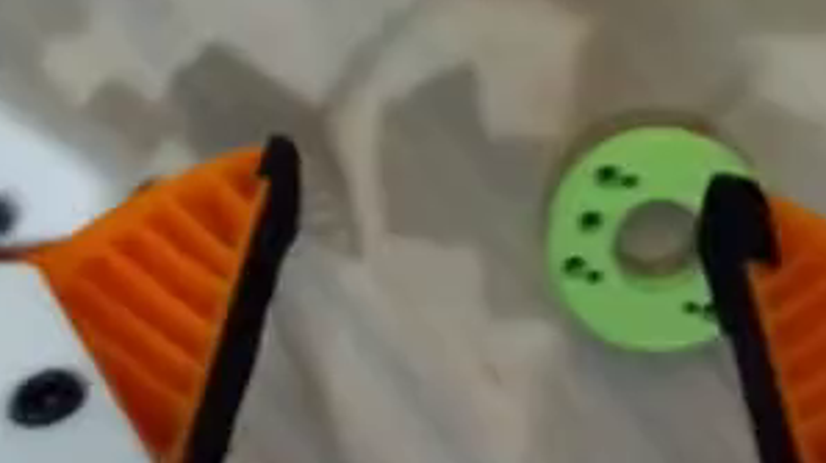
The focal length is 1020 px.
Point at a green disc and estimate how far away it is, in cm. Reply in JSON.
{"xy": [622, 223], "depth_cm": 40.3}
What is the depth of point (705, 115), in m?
0.402
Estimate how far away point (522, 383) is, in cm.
42.6
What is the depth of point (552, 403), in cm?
42.7
